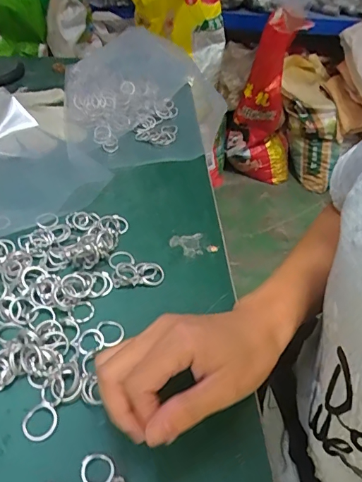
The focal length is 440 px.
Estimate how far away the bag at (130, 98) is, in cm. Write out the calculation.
Edges: (66, 71), (227, 109)
Physical size ~ 22.2 cm
Size in the image = sqrt((227 - 66)**2 + (109 - 71)**2) = 165 px
Depth = focal length * physical size / size in the image = 440 * 22.2 / 165 = 59.2 cm
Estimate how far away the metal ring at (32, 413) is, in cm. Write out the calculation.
Edges: (25, 437), (55, 408)
Physical size ~ 2.7 cm
Size in the image = sqrt((55 - 25)**2 + (437 - 408)**2) = 42 px
Depth = focal length * physical size / size in the image = 440 * 2.7 / 42 = 28.3 cm
